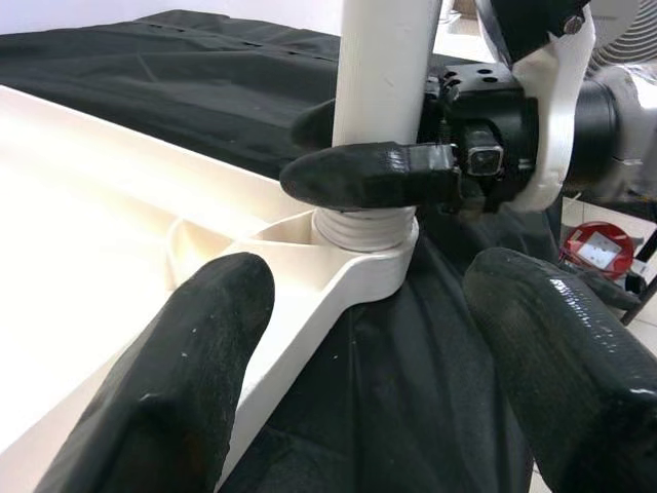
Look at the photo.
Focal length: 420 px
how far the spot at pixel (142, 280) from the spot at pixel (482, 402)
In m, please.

It's about 0.176 m.

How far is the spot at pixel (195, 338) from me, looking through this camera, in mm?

It's 64 mm away.

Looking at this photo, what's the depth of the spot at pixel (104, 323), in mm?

Approximately 196 mm.

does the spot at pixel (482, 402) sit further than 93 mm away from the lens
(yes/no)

yes

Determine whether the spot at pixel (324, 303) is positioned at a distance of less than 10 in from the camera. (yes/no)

yes

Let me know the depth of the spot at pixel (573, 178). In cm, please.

Around 17.7 cm.

